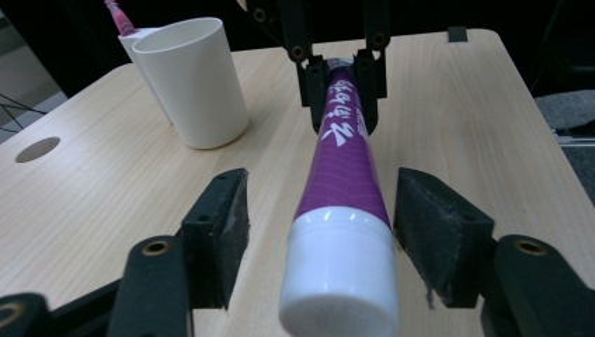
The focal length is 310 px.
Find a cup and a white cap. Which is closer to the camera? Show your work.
Cup: at (183, 59), depth ≈ 22.6 cm
White cap: at (340, 299), depth ≈ 6.3 cm
Compare the depths: 6.3 < 22.6
Closer to the camera: white cap
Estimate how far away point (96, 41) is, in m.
1.133
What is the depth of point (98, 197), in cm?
26.7
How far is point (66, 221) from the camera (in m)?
0.251
